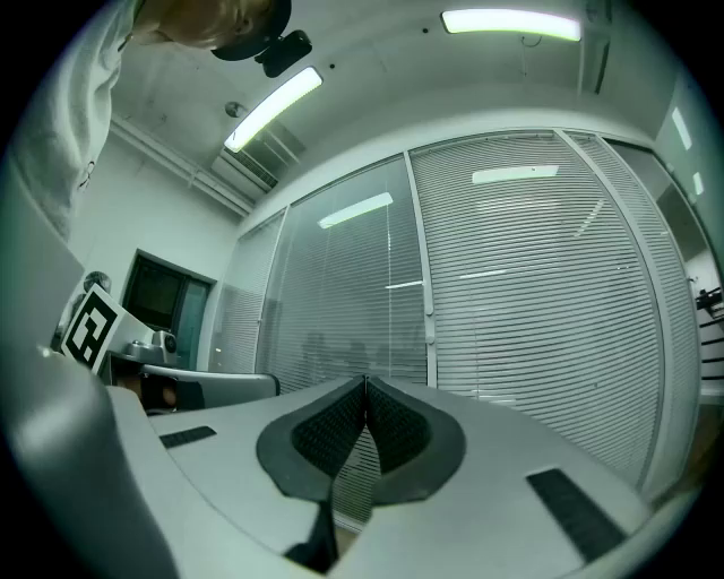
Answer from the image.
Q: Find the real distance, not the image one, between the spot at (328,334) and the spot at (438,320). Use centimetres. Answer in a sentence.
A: Going straight from the spot at (328,334) to the spot at (438,320) covers 52.5 cm.
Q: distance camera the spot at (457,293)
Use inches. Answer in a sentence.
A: The depth of the spot at (457,293) is 24.2 in.
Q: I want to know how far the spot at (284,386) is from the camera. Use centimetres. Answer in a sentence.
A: The distance from the camera to the spot at (284,386) is 86.9 cm.
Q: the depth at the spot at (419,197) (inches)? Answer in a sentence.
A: Looking through the camera, the spot at (419,197) is about 33.4 in away.
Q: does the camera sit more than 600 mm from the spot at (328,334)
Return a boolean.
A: true
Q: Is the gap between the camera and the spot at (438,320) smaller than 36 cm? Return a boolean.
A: false
